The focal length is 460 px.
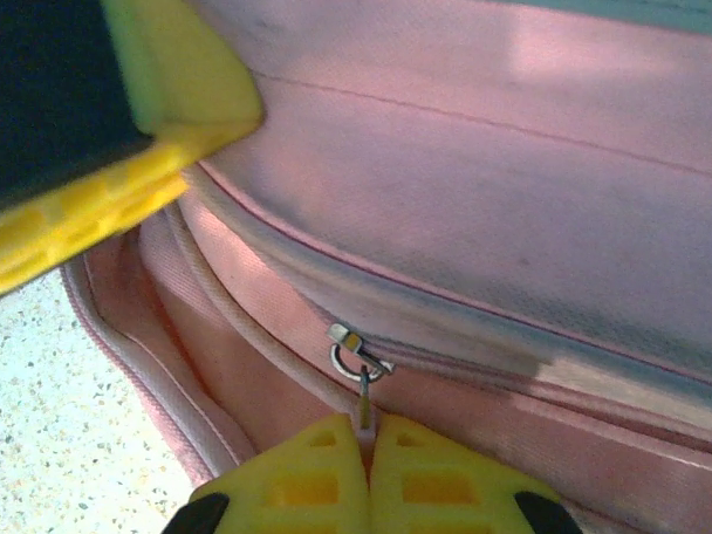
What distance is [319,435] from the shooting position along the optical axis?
0.266 ft

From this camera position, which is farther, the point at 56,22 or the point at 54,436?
the point at 54,436

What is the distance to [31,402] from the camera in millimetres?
203

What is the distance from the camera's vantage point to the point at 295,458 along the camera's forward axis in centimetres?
7.3

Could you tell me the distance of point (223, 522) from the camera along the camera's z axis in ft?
0.187

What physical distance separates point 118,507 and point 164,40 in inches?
7.54

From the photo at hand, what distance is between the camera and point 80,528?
19.3 cm

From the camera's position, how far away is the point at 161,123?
68 mm

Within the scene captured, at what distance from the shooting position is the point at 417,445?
0.078 meters

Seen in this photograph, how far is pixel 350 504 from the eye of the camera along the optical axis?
0.197 feet

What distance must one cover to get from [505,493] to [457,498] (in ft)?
0.036

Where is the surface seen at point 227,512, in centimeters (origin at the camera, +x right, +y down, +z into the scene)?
(-1.7, 3.2, 5.9)

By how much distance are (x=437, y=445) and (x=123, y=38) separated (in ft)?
0.263

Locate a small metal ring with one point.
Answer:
(346, 361)

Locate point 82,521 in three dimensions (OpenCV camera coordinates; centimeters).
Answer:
(-11.6, 10.8, 19.3)

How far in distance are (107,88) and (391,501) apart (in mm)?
69

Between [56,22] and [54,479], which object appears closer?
[56,22]

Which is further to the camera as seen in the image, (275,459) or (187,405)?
(187,405)
